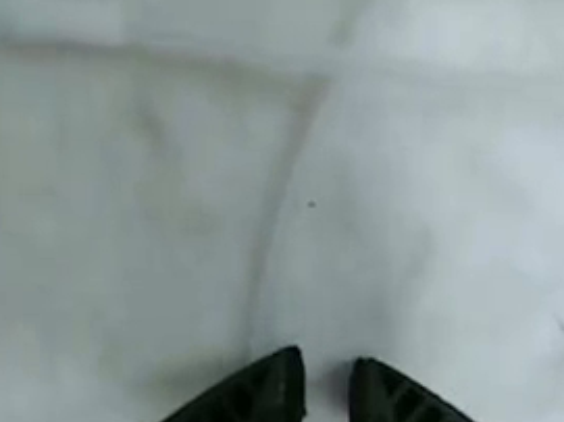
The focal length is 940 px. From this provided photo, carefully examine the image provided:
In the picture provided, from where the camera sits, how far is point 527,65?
0.115m

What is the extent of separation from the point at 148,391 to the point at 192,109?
0.131 feet

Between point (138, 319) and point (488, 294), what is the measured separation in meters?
0.047

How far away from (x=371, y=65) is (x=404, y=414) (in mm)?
45

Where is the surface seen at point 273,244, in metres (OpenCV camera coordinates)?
(-0.001, 0.004, 0.123)

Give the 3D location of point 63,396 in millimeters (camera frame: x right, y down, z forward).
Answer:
(-30, 26, 131)

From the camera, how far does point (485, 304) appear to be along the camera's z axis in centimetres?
12.4

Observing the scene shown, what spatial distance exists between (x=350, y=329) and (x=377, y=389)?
0.010 metres

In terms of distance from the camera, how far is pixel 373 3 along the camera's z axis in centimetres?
11.4

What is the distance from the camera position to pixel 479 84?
0.381ft

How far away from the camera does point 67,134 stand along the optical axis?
0.396 feet

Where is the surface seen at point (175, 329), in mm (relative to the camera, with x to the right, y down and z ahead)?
(-14, 16, 128)

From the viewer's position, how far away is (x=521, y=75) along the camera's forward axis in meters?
0.115

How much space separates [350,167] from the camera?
0.120 metres

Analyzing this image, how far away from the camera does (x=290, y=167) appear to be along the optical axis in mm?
120

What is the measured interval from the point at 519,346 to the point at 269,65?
0.051 metres

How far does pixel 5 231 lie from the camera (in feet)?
0.410
